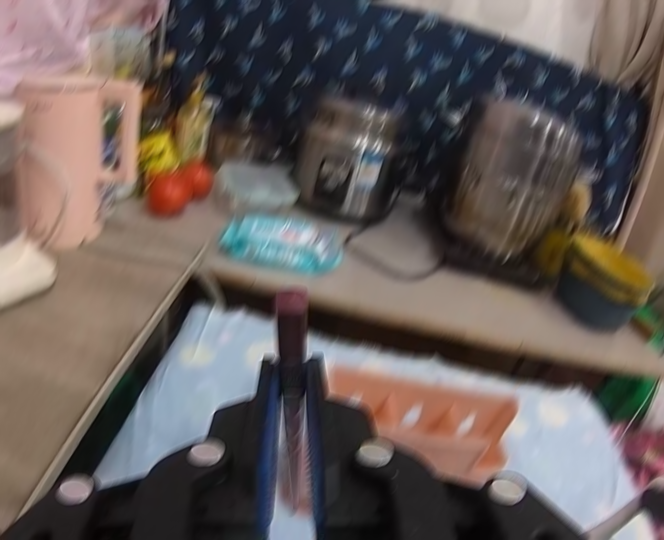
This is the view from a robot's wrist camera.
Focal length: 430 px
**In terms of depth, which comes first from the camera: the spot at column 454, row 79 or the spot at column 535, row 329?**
The spot at column 535, row 329.

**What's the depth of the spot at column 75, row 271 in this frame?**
50.9 cm.

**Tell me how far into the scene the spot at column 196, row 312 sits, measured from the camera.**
59.3 cm.

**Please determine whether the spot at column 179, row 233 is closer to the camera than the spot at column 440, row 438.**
Nope.

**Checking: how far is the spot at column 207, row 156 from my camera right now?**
103.9 cm.

